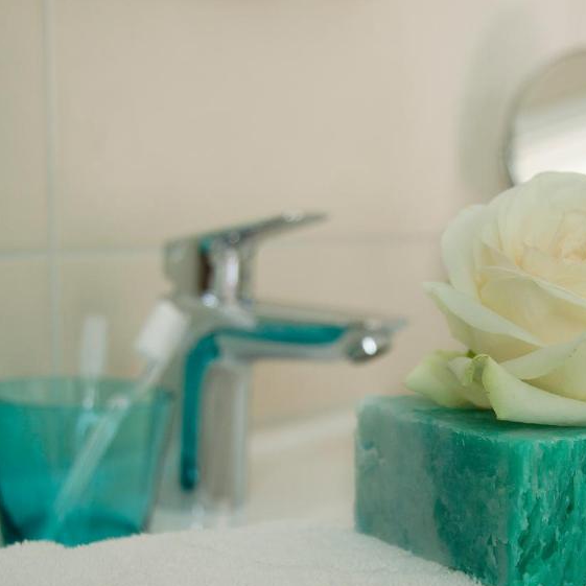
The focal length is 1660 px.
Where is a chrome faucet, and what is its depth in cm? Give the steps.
Location: (232, 355)
Edges: (193, 522), (281, 214)
Span in the image = √((281 − 193)² + (522 − 214)²) = 320 px
Actual span ≈ 15.8 cm
Depth = focal length × actual span ÷ span in the image = 1660 × 15.8 ÷ 320 = 82.0 cm
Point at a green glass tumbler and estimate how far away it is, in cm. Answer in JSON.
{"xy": [54, 448], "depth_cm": 70.9}
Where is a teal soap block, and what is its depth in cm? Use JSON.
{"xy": [510, 495], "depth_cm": 51.4}
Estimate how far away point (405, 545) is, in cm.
56.1
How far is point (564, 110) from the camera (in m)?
1.193
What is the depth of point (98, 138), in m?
0.843
